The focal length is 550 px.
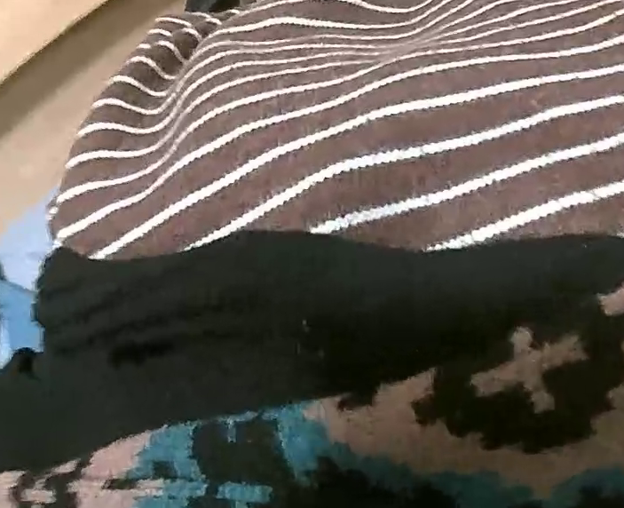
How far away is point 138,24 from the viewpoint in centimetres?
45.8

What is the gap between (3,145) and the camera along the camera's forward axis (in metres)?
0.44

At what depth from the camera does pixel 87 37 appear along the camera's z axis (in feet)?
1.45

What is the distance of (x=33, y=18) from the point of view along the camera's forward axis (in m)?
0.40

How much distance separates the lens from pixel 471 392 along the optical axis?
10.0cm

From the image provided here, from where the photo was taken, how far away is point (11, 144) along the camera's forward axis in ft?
1.47

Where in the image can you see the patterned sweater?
[478,433]

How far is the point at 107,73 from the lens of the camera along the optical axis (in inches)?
18.42

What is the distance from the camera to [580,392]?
0.296ft
